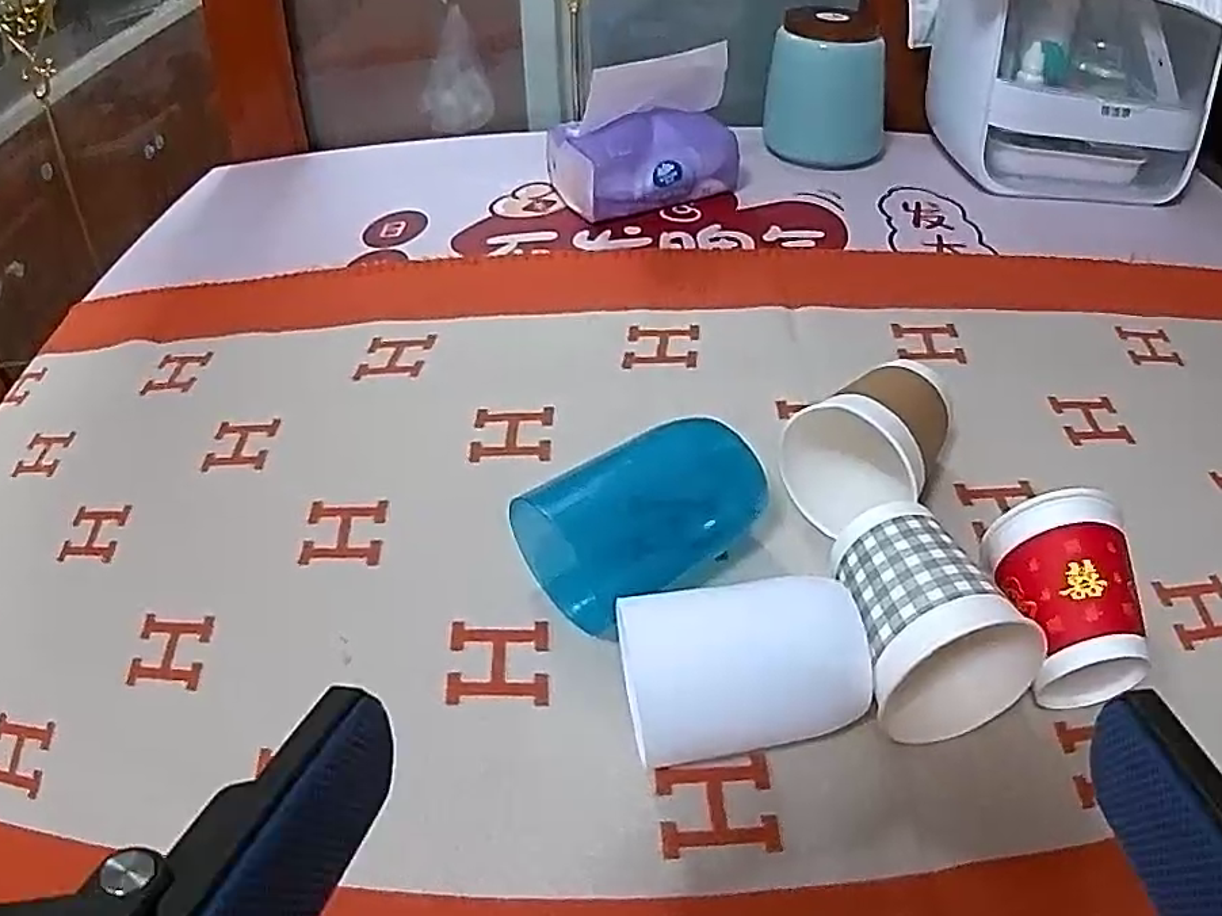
For a 30 millimetres opening, is the white plastic cup seen at 739,664 narrow enough?
Options: No | Yes
No

Tell me how far into the scene the translucent blue cup seen at 641,516 sits, measured from the camera.
Options: 203 millimetres | 342 millimetres
342 millimetres

What's your best estimate of how long the white plastic cup seen at 739,664 is?
Options: 46 millimetres | 92 millimetres
92 millimetres

From this vantage point, how far off is the white plastic cup seen at 739,664?
Options: 294 millimetres | 140 millimetres
294 millimetres

